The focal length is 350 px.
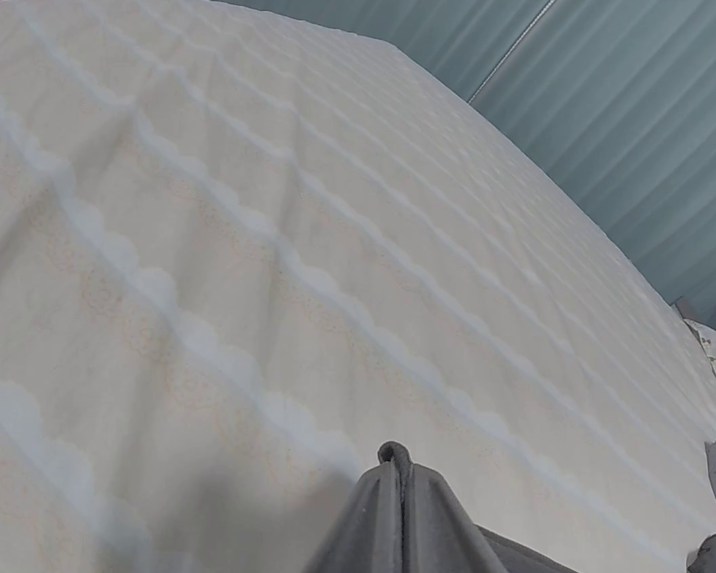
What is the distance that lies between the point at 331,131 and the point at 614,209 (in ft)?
4.599

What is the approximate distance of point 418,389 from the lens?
19.7 centimetres

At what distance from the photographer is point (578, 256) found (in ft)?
1.870

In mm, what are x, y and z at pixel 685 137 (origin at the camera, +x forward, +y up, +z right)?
(956, 601, 1256)

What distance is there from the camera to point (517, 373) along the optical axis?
25.4 centimetres

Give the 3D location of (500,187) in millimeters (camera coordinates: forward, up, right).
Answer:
(553, 169, 237)

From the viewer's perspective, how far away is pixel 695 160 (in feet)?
3.187

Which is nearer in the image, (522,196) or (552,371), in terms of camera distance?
(552,371)

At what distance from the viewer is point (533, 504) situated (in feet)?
0.592

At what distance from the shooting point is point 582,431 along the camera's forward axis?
0.820 ft

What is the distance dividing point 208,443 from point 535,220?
0.580 m

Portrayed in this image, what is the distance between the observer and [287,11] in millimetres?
1396

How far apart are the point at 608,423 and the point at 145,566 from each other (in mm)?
373

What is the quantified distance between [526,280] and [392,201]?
181 millimetres

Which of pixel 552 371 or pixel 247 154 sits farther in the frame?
pixel 552 371

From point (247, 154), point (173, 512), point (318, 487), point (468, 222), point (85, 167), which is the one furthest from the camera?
point (468, 222)

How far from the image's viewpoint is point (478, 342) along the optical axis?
253 millimetres

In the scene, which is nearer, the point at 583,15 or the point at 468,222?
the point at 468,222

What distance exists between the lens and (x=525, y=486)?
18.7 cm

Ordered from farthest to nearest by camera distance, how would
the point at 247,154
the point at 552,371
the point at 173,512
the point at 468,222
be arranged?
1. the point at 468,222
2. the point at 552,371
3. the point at 247,154
4. the point at 173,512

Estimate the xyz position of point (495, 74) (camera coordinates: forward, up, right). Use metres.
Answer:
(1.179, 0.831, 0.515)

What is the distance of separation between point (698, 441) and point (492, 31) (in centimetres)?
143.9

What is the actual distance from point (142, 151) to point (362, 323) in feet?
0.581
